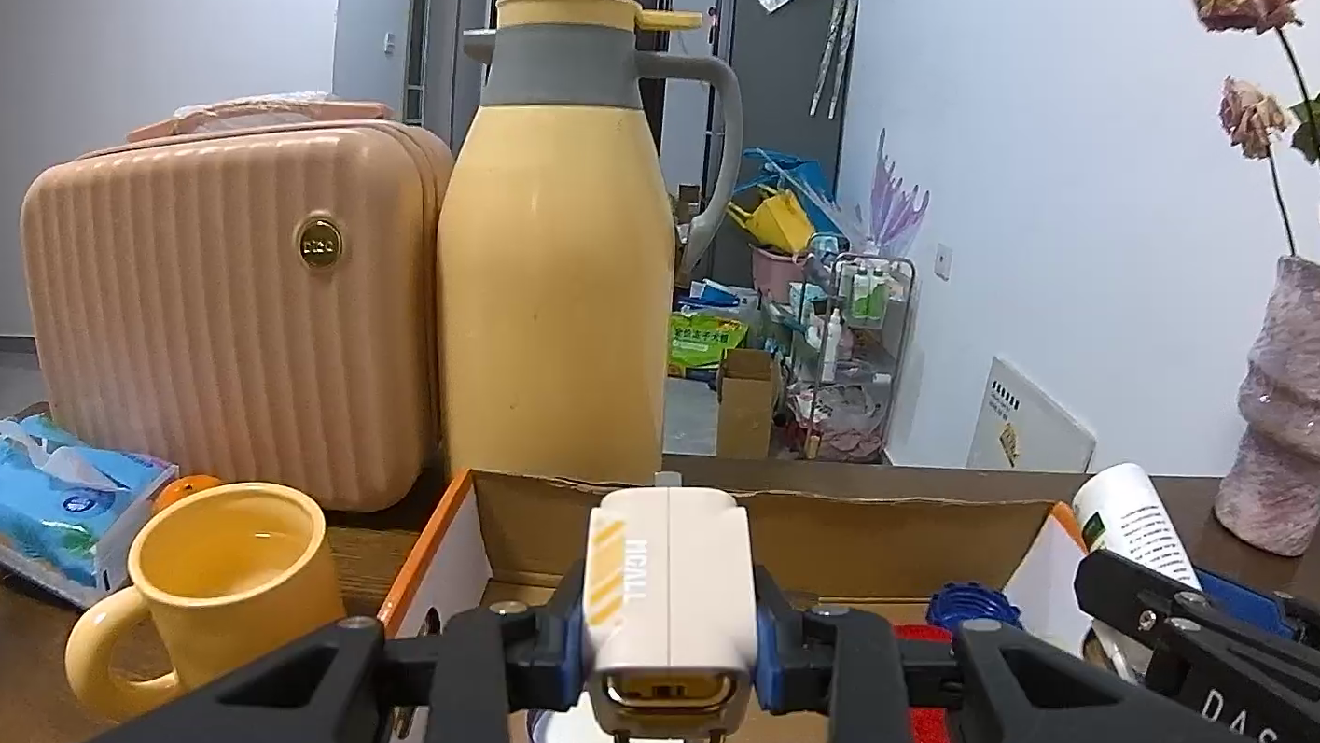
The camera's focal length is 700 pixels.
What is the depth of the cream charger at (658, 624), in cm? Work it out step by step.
Real span ≈ 3.0 cm
Opposite edges: (583, 626), (757, 622)
Span in pixels = sqrt((757 - 583)^2 + (626 - 622)^2) = 174 px
Depth = focal length * real span / span in pixels = 700 * 3.0 / 174 = 12.1 cm
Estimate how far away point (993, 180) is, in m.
1.44
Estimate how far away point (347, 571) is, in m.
0.36
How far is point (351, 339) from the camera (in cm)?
34.8
